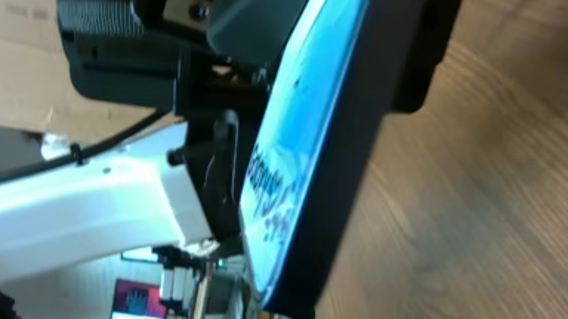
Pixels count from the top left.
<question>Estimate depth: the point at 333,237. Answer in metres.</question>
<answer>Looks like 0.062 metres.</answer>
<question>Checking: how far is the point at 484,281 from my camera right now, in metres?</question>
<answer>Estimated at 0.321 metres.</answer>
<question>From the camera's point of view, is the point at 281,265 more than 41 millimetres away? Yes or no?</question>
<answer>Yes</answer>
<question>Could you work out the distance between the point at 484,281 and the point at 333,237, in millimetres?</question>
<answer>Approximately 300 millimetres.</answer>
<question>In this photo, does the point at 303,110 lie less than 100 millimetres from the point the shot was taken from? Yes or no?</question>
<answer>Yes</answer>
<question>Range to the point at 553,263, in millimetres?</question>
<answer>That's 263 millimetres.</answer>
